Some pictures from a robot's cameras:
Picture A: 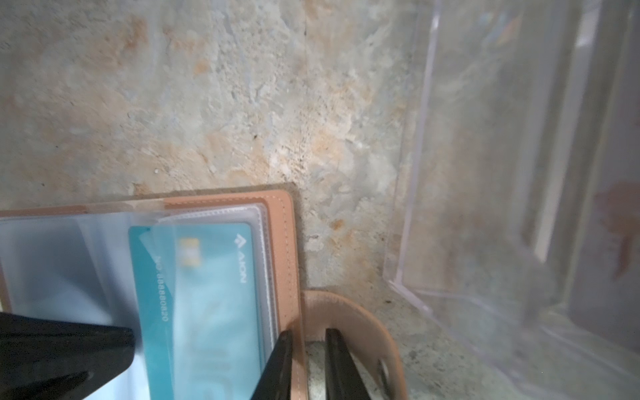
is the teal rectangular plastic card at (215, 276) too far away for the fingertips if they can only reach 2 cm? yes
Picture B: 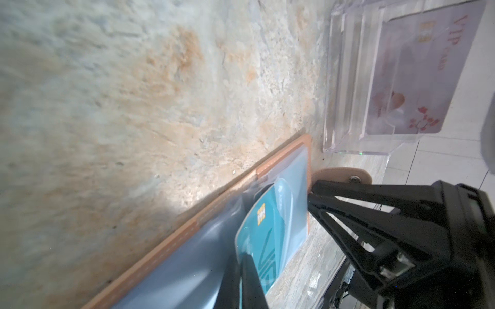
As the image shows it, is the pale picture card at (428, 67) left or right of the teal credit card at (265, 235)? right
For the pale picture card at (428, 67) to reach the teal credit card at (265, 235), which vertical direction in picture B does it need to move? down
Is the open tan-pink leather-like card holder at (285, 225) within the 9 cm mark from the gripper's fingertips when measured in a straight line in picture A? yes
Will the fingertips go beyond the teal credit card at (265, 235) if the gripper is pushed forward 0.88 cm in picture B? no
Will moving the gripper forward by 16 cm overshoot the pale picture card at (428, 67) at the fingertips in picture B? yes
